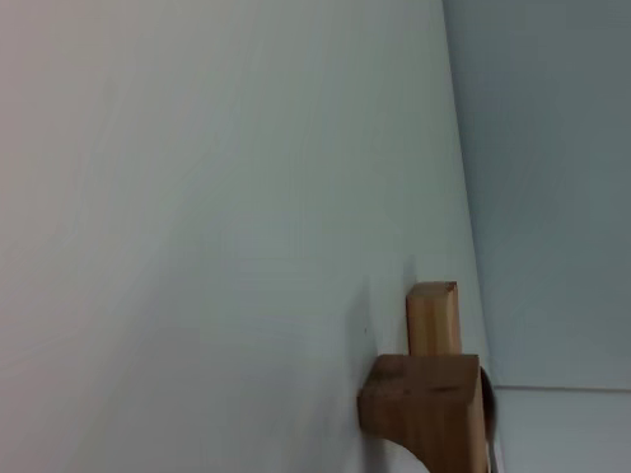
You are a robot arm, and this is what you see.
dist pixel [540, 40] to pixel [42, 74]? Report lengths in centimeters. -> 41.9 centimeters.
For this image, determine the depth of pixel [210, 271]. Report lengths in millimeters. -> 117 millimeters.
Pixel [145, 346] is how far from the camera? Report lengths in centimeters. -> 9.7 centimeters.
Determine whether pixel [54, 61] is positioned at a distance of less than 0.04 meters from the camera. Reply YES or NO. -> NO.
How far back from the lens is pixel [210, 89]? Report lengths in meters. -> 0.120 meters.
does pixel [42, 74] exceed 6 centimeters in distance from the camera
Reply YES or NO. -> YES.
